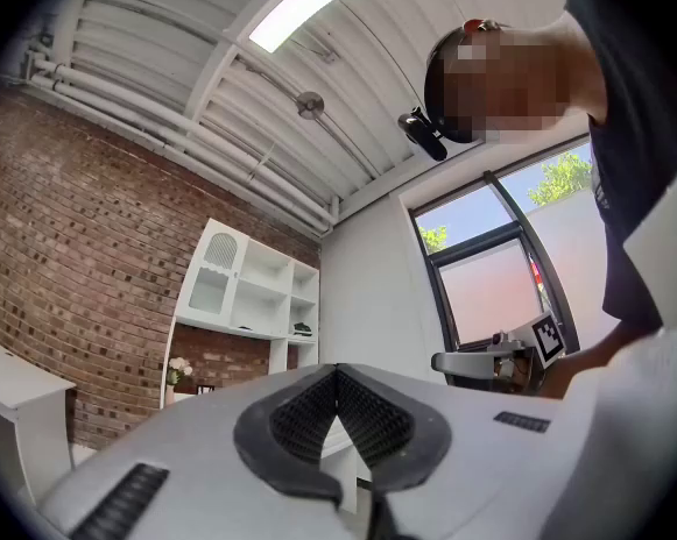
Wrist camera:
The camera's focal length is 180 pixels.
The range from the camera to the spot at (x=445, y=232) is 1.63 meters.
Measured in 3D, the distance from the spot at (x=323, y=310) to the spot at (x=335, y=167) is 1.64 meters.
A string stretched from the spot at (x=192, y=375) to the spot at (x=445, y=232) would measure 2.46 meters.
